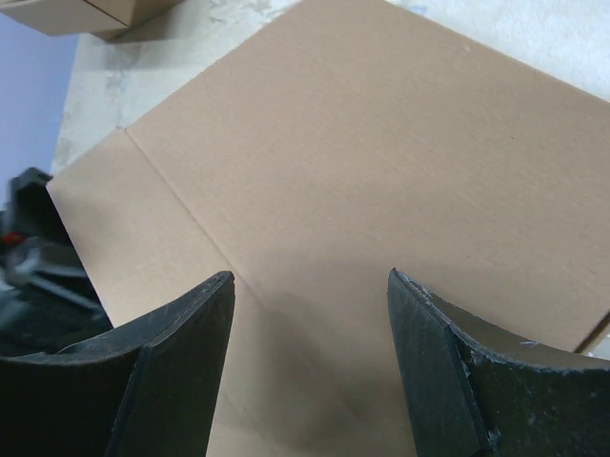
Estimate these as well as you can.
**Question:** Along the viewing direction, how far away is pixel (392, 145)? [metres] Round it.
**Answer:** Relative to the camera, pixel (392, 145) sits at a depth of 0.21 m.

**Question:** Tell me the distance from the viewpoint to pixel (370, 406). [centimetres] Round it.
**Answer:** The range from the camera to pixel (370, 406) is 16 cm.

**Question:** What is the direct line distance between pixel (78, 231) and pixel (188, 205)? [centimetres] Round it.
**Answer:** The vector from pixel (78, 231) to pixel (188, 205) has a length of 6 cm.

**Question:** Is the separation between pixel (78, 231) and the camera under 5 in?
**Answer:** nope

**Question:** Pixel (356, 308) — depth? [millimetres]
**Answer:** Pixel (356, 308) sits 184 mm from the camera.

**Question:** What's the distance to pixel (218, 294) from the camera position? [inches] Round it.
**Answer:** Pixel (218, 294) lies at roughly 5 in from the camera.

